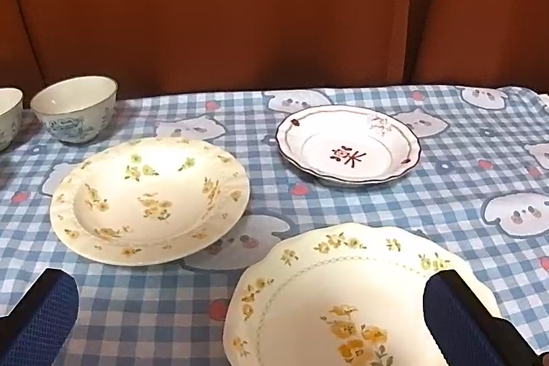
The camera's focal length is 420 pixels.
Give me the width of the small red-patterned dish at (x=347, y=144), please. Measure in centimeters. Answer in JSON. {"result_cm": 17.5}
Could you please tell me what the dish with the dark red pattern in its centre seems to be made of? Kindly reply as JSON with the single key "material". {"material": "ceramic"}
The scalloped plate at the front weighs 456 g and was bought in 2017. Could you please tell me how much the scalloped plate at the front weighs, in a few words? It weighs 456 g.
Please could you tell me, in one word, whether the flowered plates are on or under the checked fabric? On
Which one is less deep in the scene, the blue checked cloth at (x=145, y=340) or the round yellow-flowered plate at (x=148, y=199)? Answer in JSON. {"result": "blue checked cloth"}
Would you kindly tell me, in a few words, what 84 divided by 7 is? It is 12.
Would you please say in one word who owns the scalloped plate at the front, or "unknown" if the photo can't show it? Unknown
